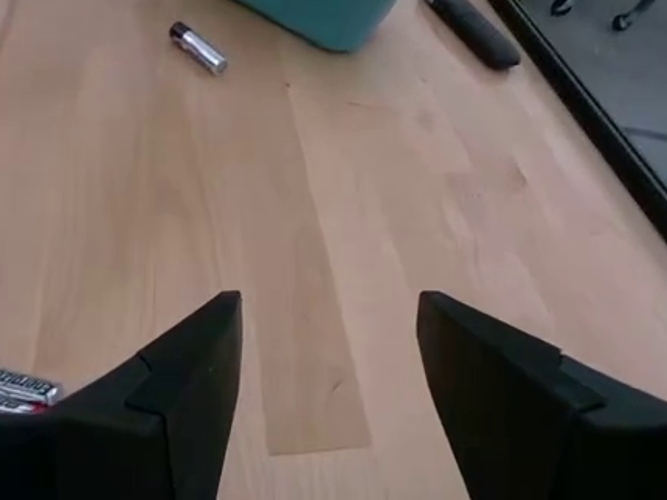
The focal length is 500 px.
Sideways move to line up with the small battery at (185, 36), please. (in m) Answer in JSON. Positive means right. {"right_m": -0.080}
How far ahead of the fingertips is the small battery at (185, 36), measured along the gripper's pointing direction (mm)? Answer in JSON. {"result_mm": 281}
